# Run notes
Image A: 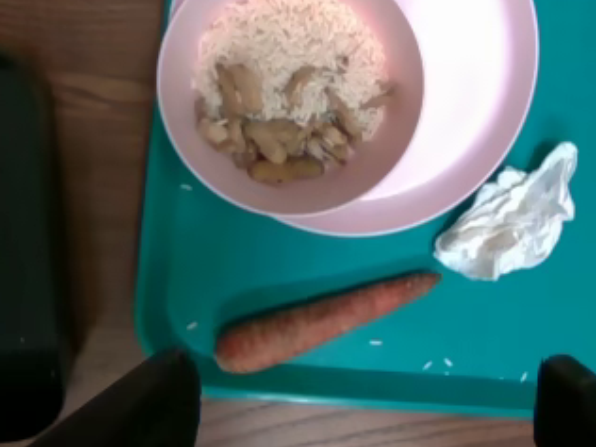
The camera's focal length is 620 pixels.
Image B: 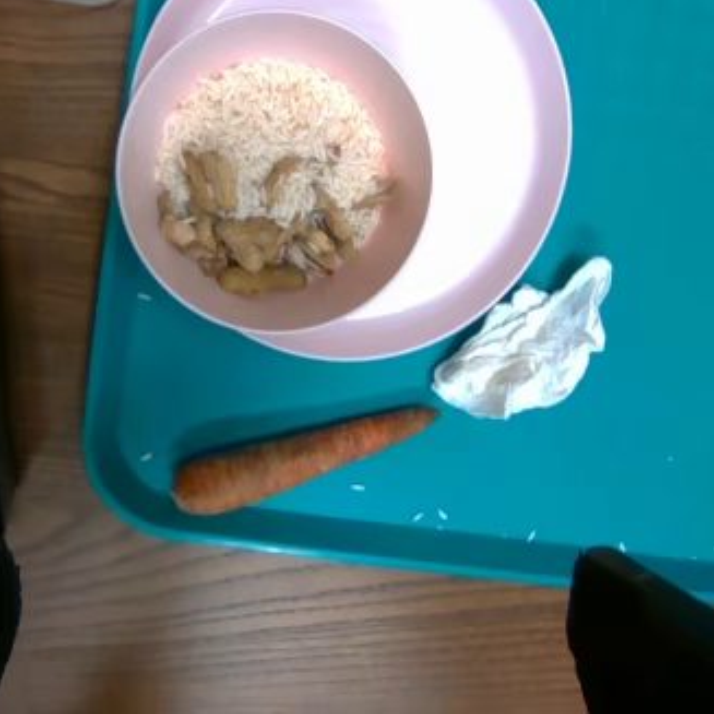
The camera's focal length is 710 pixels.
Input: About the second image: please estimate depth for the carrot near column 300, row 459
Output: 0.322 m
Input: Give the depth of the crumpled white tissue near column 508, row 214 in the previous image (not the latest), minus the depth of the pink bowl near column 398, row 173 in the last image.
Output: 0.045 m
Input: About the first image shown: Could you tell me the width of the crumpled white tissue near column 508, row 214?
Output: 0.050 m
